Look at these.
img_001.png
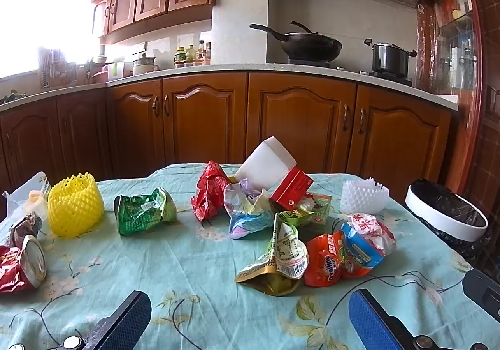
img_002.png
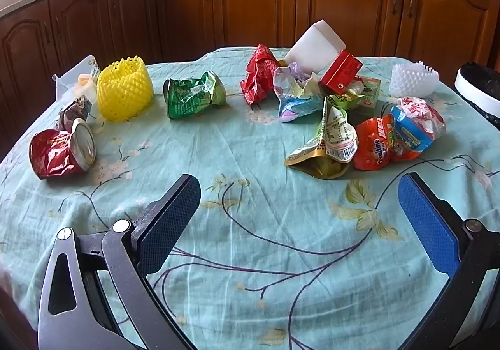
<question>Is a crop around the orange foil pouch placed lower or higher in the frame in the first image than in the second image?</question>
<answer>Lower.</answer>
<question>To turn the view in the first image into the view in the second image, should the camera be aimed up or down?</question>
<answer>Down.</answer>
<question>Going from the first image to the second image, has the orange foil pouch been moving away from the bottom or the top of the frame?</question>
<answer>The bottom.</answer>
